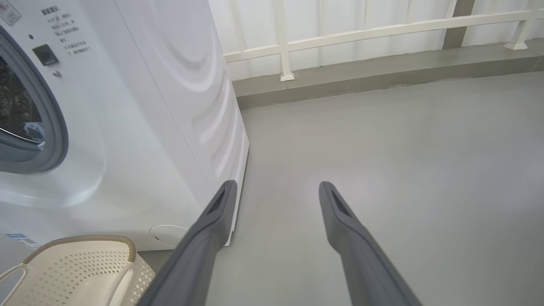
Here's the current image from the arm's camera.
Input: Is the spot at (113, 228) nearer to the point the photo was taken from than the spot at (316, 167)? (Y/N)
Output: Y
Input: What's the distance from my viewpoint to the spot at (296, 215)?
Output: Around 17.0 in
Input: Verify: the spot at (230, 294) has smaller depth from the camera than the spot at (102, 152). (Y/N)
Output: N
